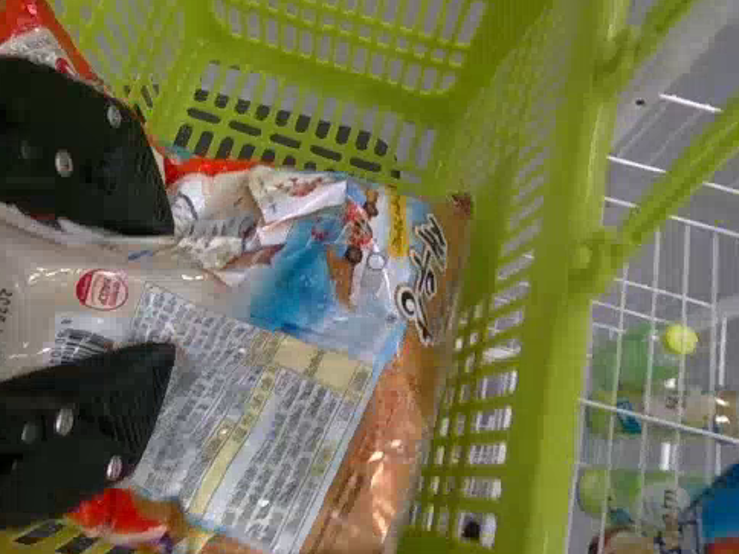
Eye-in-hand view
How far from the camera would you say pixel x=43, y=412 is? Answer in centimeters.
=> 12.9 cm
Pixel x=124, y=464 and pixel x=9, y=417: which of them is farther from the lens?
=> pixel x=124, y=464
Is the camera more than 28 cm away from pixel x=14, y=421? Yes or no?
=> no
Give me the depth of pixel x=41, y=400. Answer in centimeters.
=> 13.1 cm
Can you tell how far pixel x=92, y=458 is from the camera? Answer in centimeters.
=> 14.1 cm
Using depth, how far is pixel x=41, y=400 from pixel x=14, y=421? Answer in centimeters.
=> 0.8 cm
